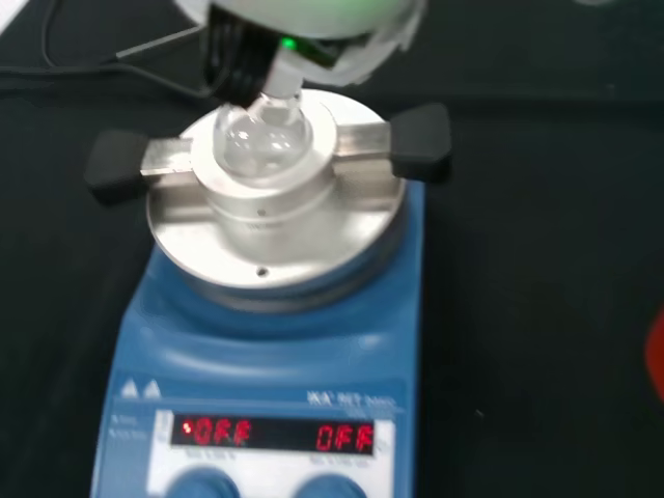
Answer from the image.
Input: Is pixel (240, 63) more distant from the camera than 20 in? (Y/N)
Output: N
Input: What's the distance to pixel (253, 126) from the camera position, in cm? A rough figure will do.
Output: 30 cm
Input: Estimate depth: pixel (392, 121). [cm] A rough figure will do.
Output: 32 cm
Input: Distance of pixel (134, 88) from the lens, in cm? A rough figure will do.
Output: 55 cm
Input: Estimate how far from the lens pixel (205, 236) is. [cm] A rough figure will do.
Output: 34 cm
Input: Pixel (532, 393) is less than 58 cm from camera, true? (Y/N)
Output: Y
